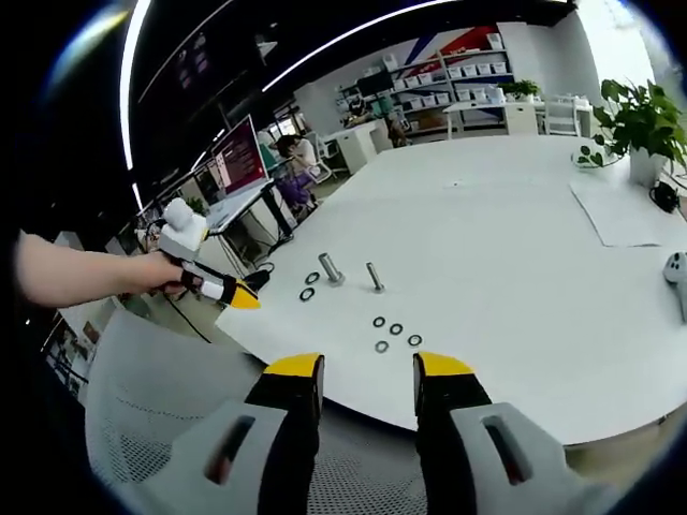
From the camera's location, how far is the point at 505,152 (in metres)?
0.651

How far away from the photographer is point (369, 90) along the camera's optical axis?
3923 millimetres

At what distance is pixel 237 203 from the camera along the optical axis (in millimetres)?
702

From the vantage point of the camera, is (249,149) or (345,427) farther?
(249,149)

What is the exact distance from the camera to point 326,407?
23.6 cm

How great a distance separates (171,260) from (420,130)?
5209 millimetres

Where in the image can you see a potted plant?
[634,118]

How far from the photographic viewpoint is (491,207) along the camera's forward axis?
0.435m

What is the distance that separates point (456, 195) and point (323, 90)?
5438 millimetres

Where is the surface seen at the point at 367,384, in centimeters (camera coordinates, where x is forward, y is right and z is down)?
(24.8, 1.4, 16.6)

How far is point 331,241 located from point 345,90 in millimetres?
5257

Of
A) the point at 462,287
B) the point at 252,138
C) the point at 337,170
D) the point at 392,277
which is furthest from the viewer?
the point at 337,170

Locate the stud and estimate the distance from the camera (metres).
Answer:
(330, 269), 0.414 metres

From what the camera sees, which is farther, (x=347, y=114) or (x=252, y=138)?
(x=347, y=114)

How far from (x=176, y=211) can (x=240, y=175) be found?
66.8 cm

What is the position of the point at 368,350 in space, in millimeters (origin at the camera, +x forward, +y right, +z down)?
(289, 17, 135)

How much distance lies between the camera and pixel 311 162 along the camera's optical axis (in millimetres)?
2674

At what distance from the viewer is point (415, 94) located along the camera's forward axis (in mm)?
3817

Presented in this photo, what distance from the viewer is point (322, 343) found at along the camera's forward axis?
325mm
